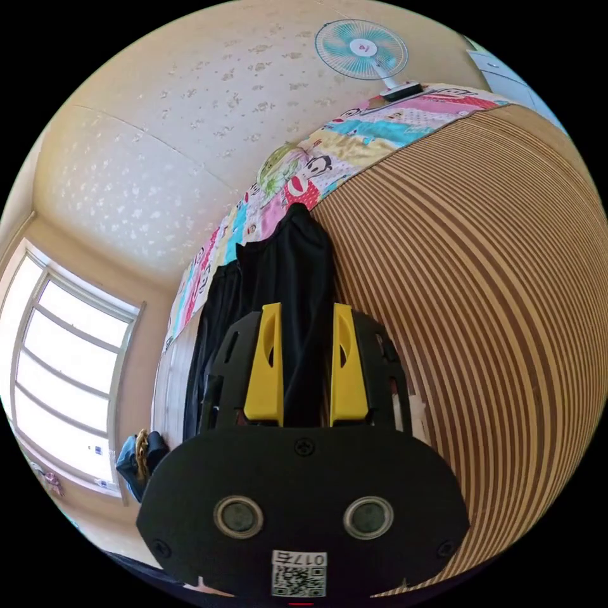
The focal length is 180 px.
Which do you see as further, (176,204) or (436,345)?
(176,204)

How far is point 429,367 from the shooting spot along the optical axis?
0.407 ft

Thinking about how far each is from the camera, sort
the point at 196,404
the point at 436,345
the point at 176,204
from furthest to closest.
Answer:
the point at 176,204 → the point at 196,404 → the point at 436,345

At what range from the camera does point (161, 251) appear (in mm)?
1216

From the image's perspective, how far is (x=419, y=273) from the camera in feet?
0.520

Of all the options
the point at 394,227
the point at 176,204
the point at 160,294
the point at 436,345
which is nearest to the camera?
the point at 436,345

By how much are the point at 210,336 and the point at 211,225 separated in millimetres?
1136

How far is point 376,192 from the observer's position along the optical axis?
24.5cm

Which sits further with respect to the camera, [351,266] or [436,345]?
[351,266]

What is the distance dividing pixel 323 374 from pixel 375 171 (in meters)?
0.372

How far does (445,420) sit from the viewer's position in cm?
9.8

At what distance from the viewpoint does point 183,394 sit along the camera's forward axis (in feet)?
1.486

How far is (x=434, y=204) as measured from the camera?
0.550 feet

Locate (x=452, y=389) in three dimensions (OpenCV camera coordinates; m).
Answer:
(0.118, 0.064, 0.104)

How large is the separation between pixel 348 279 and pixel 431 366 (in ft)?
0.455

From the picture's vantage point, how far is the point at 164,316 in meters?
1.495

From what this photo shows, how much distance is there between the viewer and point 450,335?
121 mm

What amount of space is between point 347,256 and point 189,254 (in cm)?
158.2

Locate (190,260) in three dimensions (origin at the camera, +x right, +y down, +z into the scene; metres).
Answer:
(-1.026, -0.443, 1.366)

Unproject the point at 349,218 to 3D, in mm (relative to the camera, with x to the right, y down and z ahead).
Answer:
(73, -149, 262)

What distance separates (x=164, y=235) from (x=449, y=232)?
170.8 cm

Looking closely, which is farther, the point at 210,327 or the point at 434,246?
the point at 210,327

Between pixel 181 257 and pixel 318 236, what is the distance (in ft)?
5.180
